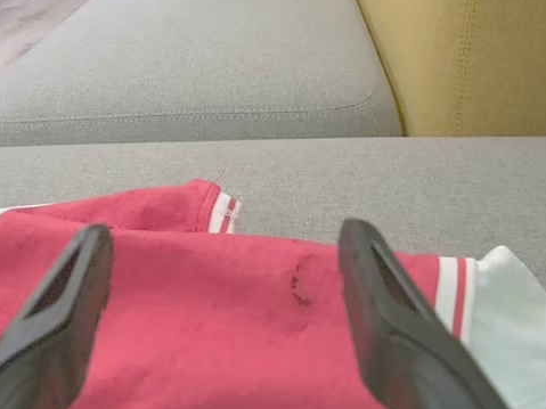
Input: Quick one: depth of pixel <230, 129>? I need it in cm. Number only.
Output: 64
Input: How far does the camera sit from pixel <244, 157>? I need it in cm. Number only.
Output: 45
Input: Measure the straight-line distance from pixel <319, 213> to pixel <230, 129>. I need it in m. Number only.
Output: 0.30
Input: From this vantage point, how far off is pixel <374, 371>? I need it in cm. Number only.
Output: 9
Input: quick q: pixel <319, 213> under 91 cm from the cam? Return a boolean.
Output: true
